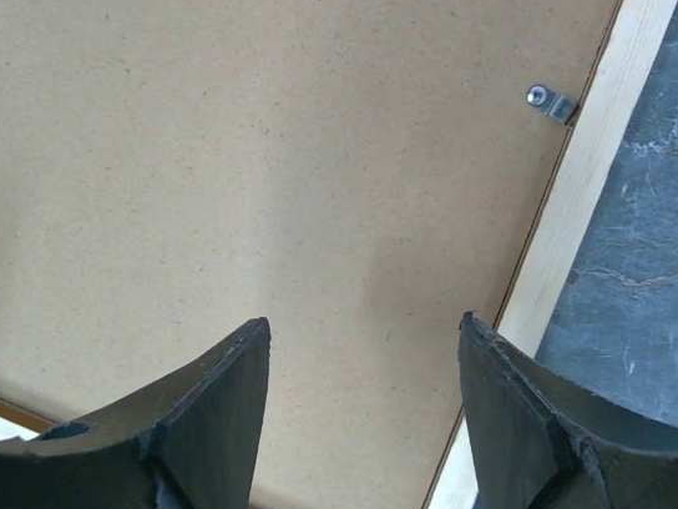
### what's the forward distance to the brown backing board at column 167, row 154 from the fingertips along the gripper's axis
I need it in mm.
82 millimetres.

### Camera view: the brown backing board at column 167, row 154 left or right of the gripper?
Left.

